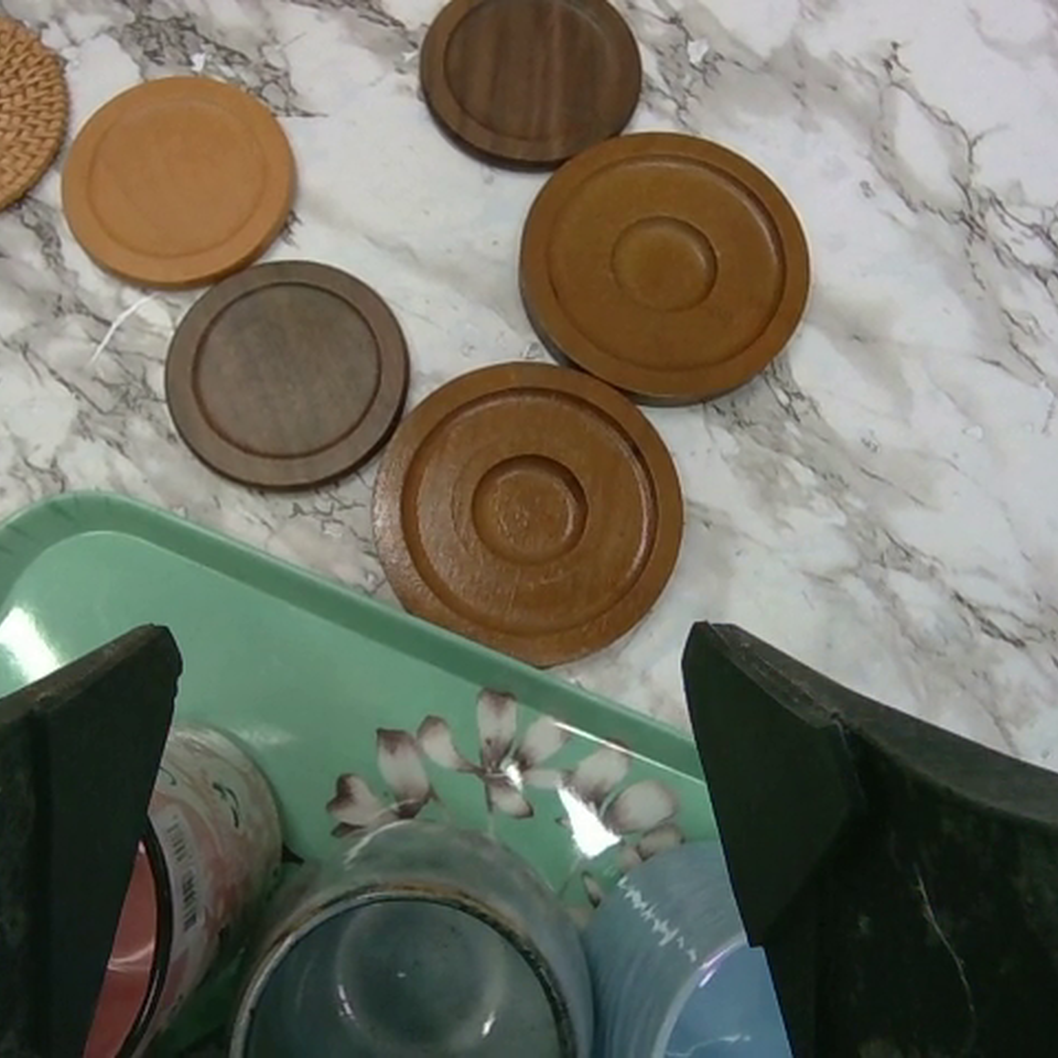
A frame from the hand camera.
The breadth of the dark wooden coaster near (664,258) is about 0.109 meters.
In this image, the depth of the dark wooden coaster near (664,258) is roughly 0.331 meters.
